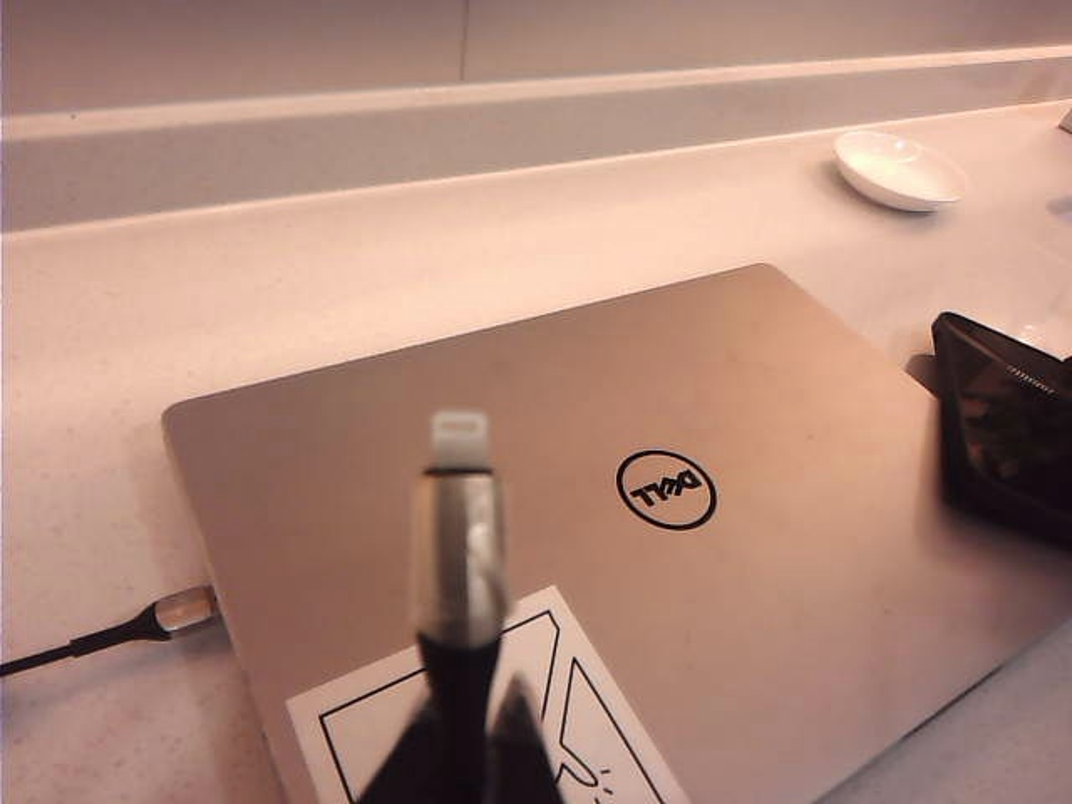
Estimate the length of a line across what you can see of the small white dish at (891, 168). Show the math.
Actual size ~ 9.6 cm
Edges: (837, 155), (964, 191)
Apparent size = sqrt((964 - 837)**2 + (191 - 155)**2) = 132 px
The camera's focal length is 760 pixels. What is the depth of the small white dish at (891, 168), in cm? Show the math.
Depth = focal length * actual size / apparent size = 760 * 9.6 / 132 = 55.3 cm
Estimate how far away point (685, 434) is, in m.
0.323
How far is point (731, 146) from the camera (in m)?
0.592
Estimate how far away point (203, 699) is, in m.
0.236
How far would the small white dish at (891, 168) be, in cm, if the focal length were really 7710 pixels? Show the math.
Depth = focal length * actual size / apparent size = 7710 * 9.6 / 132 = 560.7 cm
